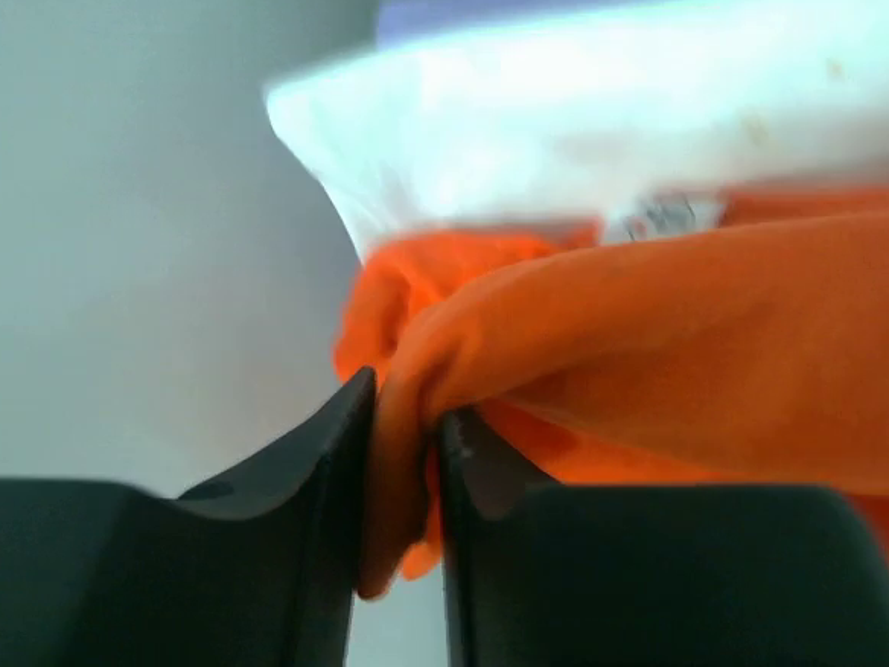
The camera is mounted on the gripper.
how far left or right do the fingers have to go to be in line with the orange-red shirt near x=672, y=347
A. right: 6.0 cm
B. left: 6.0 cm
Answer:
A.
